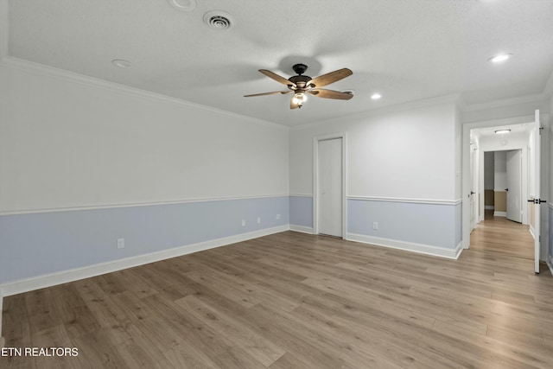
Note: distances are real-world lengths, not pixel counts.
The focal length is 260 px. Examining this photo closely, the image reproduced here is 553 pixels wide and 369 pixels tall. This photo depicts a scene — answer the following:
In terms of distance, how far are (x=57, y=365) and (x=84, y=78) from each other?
3.02 meters

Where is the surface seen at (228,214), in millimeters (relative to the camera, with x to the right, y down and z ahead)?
(-904, 570, 4836)

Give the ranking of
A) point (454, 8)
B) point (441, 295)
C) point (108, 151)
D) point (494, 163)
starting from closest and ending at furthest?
point (454, 8) → point (441, 295) → point (108, 151) → point (494, 163)

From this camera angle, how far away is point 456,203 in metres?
3.98

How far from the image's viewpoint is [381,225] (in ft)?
15.2

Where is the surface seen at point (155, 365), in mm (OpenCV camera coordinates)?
(-789, 1173, 1666)

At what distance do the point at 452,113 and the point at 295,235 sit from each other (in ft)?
11.7

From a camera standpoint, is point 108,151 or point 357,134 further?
point 357,134

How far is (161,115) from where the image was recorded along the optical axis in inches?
153

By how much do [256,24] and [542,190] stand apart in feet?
15.3

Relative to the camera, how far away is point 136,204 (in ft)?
11.9

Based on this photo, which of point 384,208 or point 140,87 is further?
point 384,208

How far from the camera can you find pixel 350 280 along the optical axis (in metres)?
3.05

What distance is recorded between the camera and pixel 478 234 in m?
5.54

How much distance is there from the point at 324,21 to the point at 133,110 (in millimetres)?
2864

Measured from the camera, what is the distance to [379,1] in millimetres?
1840

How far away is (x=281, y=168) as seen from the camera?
597cm

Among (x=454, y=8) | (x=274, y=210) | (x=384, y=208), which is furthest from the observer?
(x=274, y=210)

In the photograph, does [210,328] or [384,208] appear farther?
[384,208]

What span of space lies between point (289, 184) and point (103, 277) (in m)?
4.03

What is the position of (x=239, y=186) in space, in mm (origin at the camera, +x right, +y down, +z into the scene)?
(-725, 34, 5062)

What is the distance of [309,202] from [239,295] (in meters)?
3.38

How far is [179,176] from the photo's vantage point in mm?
4129
